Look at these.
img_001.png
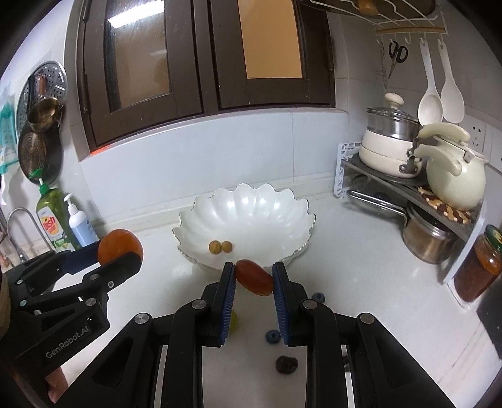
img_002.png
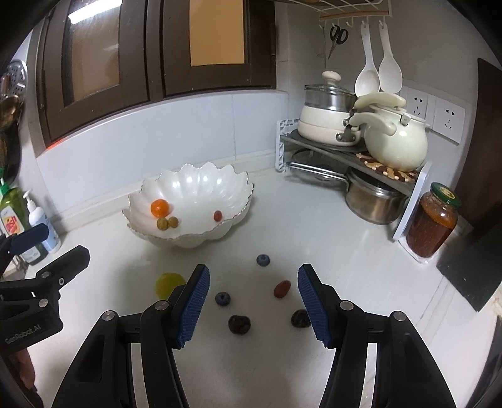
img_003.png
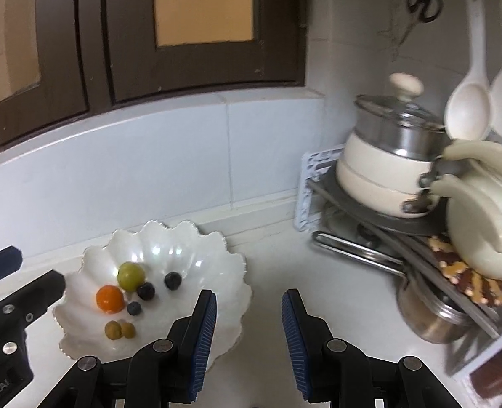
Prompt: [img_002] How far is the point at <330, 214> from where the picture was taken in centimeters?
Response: The point at <330, 214> sits about 42.9 centimetres away.

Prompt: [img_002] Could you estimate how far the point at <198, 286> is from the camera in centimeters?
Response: The camera is 9.4 centimetres from the point at <198, 286>.

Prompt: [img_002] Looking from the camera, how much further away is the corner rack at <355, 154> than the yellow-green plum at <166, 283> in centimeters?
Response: Estimated 15.4 centimetres.

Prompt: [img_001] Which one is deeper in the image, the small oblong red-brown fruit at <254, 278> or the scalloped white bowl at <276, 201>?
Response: Probably the scalloped white bowl.

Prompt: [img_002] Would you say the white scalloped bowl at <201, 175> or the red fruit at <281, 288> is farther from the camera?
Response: The white scalloped bowl is further.

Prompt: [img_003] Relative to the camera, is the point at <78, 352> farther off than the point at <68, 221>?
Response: no

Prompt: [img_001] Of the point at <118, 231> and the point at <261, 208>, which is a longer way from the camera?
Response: The point at <261, 208> is more distant.

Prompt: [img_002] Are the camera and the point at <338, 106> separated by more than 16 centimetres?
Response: yes

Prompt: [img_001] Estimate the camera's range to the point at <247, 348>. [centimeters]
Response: 23.1 centimetres from the camera.

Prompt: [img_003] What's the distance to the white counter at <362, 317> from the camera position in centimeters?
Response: Maybe 34.2 centimetres.

